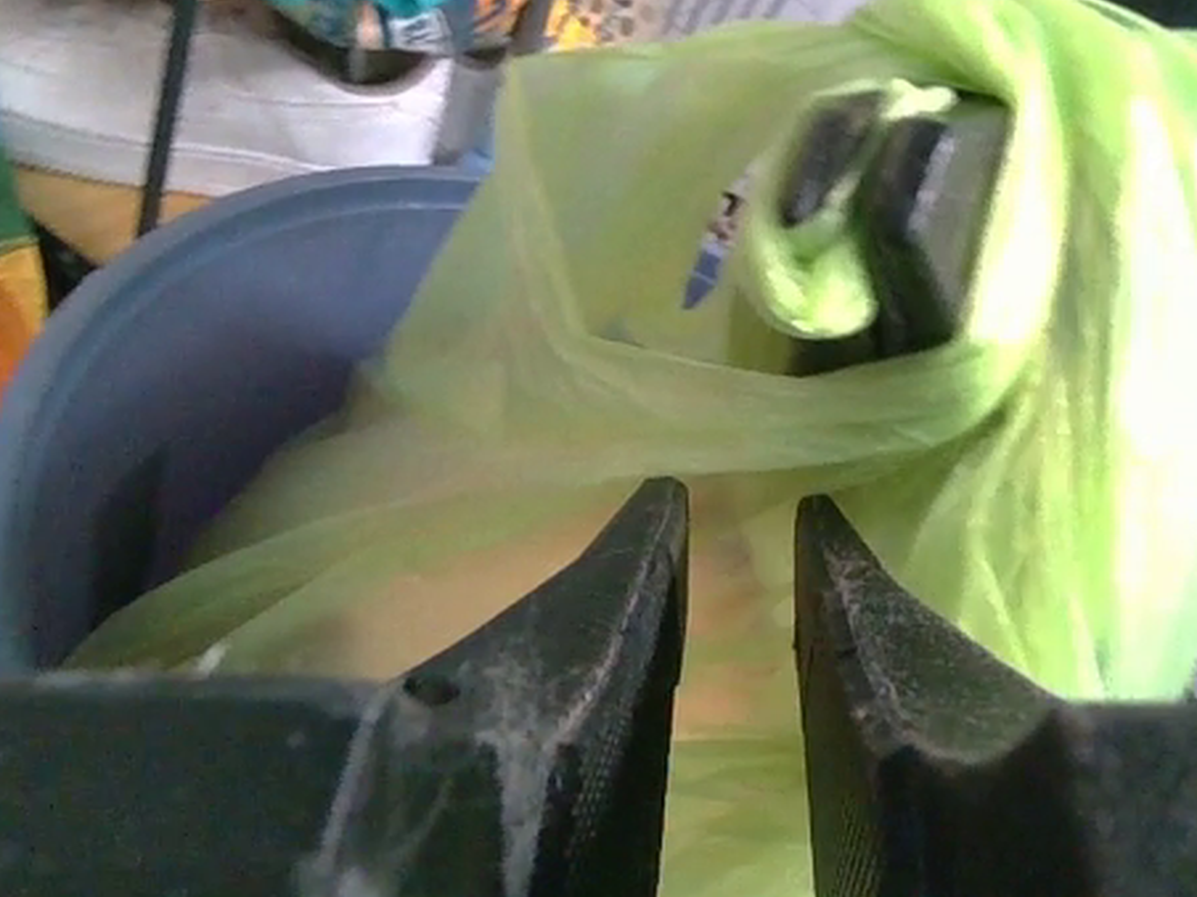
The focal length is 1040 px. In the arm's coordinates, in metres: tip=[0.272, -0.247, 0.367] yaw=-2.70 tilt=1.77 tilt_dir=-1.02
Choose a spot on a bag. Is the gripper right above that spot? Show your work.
Bag: at (1095, 355)
Going straight down, the gripper lands at: (736, 505)
Offset right in the picture ≈ 0.019 m
Offset up in the picture ≈ -0.013 m (measured in the arm's xy plane; from this camera angle, the point appears above the landing spot)
Picture right, in the arm's axes = (cos(yaw), sin(yaw)) = (cos(-2.70), sin(-2.70)) = (-0.904, -0.427)
Picture up, in the arm's axes = (-sin(yaw), cos(yaw)) = (0.427, -0.904)
Move = offset right · picture right + offset up · picture up = 0.019 · (-0.904, -0.427) + (-0.013) · (0.427, -0.904) = (-0.023, 0.004) m
New position = tip + move = (0.272, -0.247) + (-0.023, 0.004) = (0.249, -0.243) m
Length of the move = √((-0.023)² + 0.004²) = 0.023 m
Lined up (within 0.02 m)? 0.023 ≥ 0.02, so no
